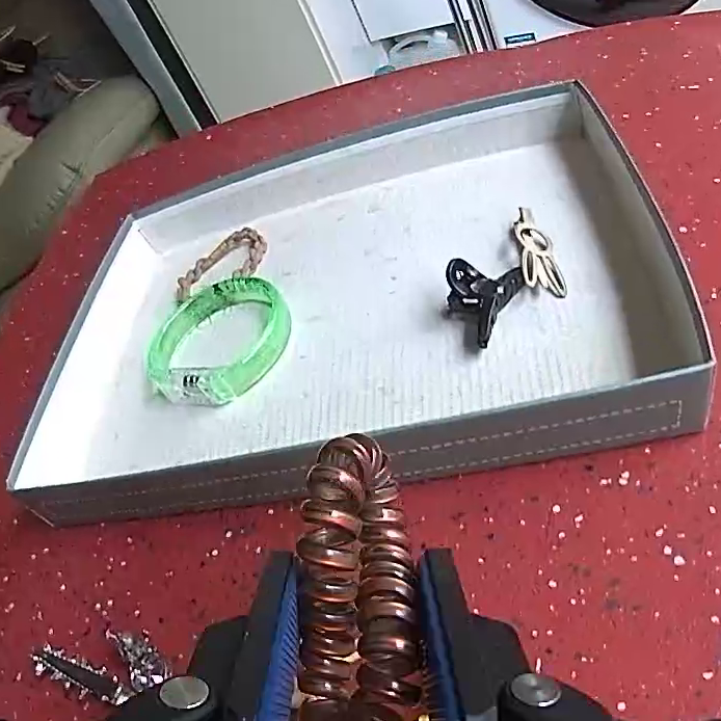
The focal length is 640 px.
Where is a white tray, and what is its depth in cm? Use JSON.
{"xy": [362, 218], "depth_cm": 33.7}
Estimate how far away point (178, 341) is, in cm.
32.2
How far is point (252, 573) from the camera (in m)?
0.231
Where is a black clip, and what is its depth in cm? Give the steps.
Position in the image: (477, 294)
Endpoints: (445, 275), (501, 309)
Size in the image = √((501 − 445)² + (309 − 275)²) = 66 px
Physical size ≈ 2.6 cm
Distance = focal length × physical size / size in the image = 640 × 2.6 / 66 = 25.2 cm
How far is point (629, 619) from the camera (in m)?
0.171
